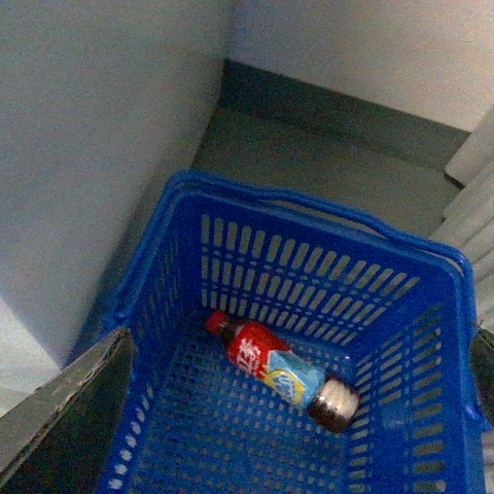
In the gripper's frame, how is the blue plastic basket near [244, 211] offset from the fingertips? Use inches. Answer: left by 1.1, down by 4.1 and forward by 12.1
